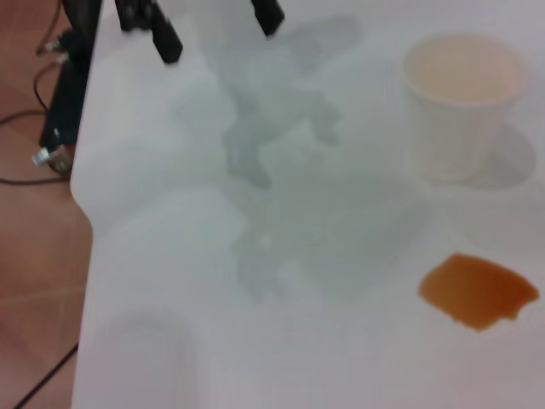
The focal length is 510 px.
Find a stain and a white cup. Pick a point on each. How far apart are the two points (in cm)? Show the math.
Stain: pixel (472, 289), depth ~ 32.9 cm
White cup: pixel (464, 77), depth ~ 35.6 cm
Offset across the image ~ 14.1 cm
Depth offset = 35.6 - 32.9 = 2.7 cm
Total distance = sqrt(offset across the image**2 + depth offset**2) = sqrt(14.1**2 + 2.7**2) = 14.4 cm
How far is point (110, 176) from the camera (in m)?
0.422
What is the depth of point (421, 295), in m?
0.330
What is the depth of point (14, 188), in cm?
155.4
